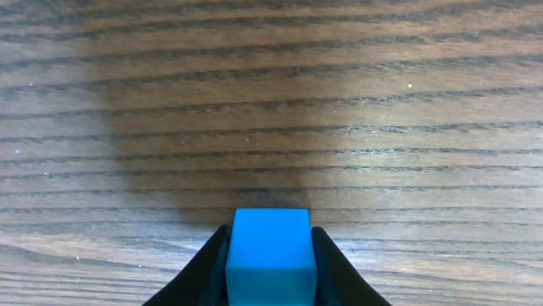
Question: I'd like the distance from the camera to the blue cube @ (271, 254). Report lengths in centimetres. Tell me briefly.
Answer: 8.2 centimetres or so.

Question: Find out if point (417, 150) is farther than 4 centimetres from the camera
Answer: yes

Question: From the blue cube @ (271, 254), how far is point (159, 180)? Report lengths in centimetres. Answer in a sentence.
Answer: They're about 4.6 centimetres apart.

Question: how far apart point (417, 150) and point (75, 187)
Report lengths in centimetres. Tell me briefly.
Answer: Around 11.8 centimetres, point to point.

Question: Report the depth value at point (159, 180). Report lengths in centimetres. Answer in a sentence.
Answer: I'd say 9.6 centimetres.

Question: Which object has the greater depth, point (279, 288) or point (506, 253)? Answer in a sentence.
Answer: I think point (506, 253).

